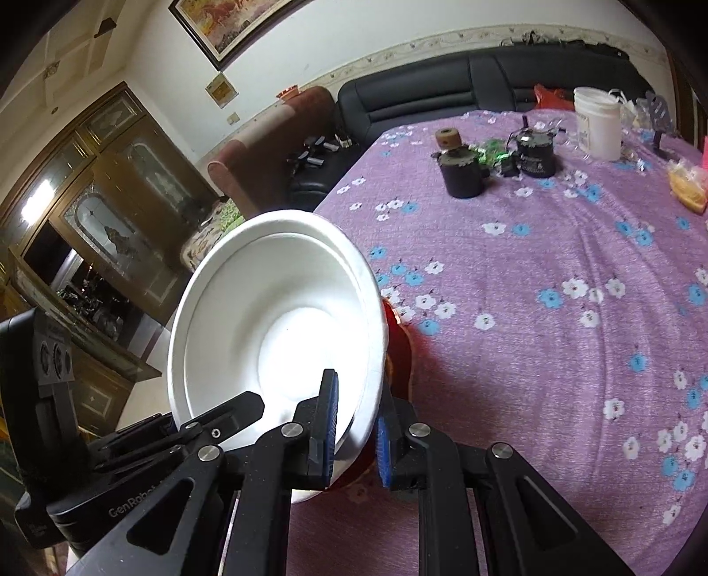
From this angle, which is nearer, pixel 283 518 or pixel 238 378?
pixel 283 518

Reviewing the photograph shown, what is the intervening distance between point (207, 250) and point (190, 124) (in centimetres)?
156.9

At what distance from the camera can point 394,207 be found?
0.380 m

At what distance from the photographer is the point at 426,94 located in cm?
102.1

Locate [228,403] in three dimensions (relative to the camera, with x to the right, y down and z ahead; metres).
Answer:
(-0.068, 0.055, 0.134)

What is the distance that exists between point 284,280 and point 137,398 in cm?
289.1

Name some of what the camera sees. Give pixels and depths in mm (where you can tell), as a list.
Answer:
- white tub (597, 124)
- dark cup (462, 171): 294 mm

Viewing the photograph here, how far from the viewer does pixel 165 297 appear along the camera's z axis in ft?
8.239

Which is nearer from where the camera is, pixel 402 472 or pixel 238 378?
pixel 402 472

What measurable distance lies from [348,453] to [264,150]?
141.7cm

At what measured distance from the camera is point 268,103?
1634 mm

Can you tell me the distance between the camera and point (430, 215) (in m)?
0.331

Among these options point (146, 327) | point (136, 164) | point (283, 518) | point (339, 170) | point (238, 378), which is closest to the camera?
point (283, 518)

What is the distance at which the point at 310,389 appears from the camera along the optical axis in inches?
6.15

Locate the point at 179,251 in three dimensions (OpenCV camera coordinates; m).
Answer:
(-1.924, -0.613, 2.585)

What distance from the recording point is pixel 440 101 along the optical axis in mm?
1012

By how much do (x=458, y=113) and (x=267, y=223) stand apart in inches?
52.21

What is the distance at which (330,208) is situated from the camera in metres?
0.448
